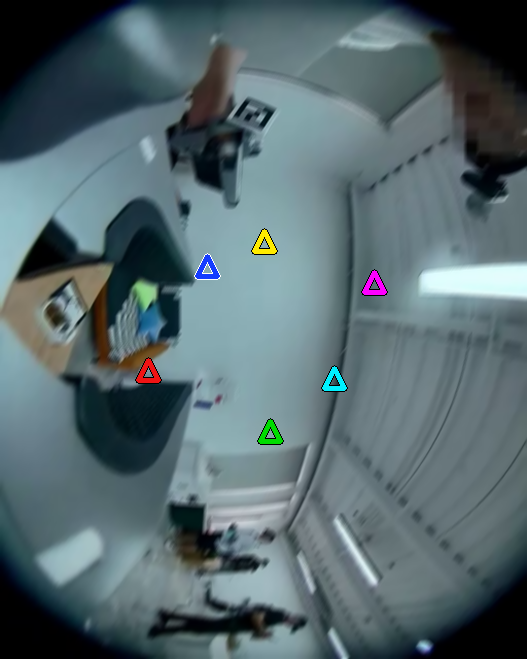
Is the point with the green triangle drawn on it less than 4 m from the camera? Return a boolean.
true
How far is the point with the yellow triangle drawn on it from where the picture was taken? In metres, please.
1.61 m
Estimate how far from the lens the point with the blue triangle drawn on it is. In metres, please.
1.53 m
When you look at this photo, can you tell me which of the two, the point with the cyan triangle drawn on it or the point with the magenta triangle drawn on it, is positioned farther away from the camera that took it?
the point with the cyan triangle drawn on it
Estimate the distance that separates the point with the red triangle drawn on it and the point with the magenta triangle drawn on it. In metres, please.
2.94 m
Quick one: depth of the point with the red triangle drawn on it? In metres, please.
1.54 m
